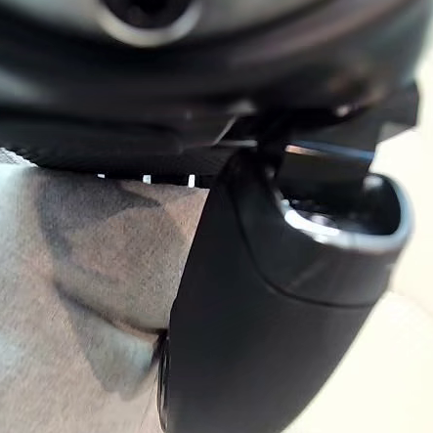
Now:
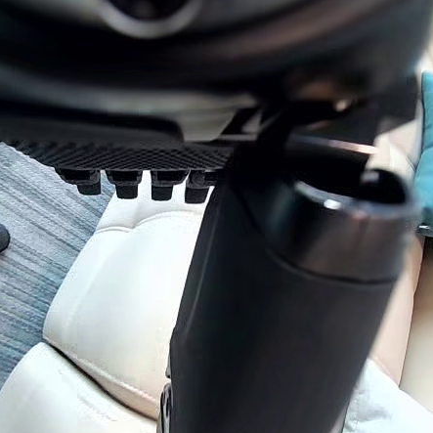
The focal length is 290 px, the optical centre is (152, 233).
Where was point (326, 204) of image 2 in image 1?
moved
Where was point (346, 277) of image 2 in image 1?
on the gripper
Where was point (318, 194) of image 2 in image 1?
moved
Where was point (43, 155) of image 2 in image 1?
on the gripper
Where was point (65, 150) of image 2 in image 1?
on the gripper
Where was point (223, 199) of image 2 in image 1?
on the gripper
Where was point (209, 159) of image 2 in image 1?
on the gripper
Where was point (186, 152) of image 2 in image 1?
on the gripper
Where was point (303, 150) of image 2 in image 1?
moved
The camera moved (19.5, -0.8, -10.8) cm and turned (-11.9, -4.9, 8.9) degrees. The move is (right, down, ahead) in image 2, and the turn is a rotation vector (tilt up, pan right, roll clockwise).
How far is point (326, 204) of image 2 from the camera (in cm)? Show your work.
Same point in image 1: it moved, so can't triangulate
Depth by eye ~ 4.7 cm
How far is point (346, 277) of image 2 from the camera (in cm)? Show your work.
Same point in image 1: it moves with the camera, so can't triangulate
Depth by eye ~ 5.1 cm
